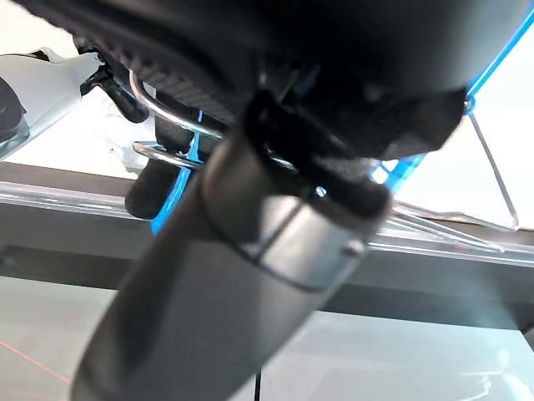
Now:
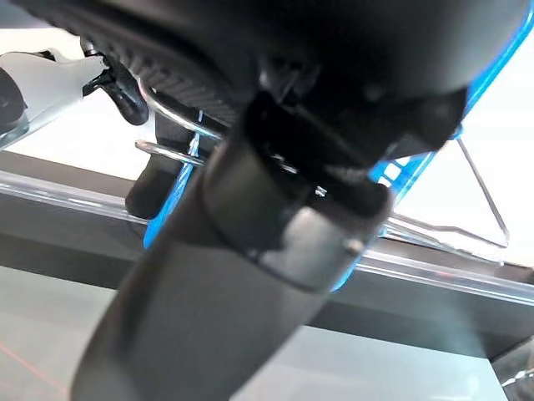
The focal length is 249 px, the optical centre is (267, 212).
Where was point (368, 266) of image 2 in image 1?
[381, 244]
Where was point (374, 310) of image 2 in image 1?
[395, 289]
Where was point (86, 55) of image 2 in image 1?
[80, 52]
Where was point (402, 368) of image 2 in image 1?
[429, 347]
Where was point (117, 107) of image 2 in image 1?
[115, 104]
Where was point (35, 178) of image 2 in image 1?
[43, 187]
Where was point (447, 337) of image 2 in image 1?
[474, 311]
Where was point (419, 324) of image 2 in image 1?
[443, 300]
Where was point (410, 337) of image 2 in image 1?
[434, 314]
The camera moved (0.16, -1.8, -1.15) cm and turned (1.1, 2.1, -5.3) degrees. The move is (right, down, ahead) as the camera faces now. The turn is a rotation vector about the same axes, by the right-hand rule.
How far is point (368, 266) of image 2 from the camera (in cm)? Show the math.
In image 1: (381, 244)
Lens distortion: small
Corrected for the turn = (381, 244) rotated by (-1.1, -2.1, 5.3) degrees = (367, 258)
Shift in y = 258 - 266 = -8 px, too small to triangulate
Depth by eye: about 54.6 cm
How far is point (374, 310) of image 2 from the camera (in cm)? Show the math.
In image 1: (395, 289)
Lens distortion: small
Corrected for the turn = (395, 289) rotated by (-1.1, -2.1, 5.3) degrees = (377, 304)
Shift in y = 304 - 310 = -6 px, too small to triangulate
Depth by eye: about 57.9 cm
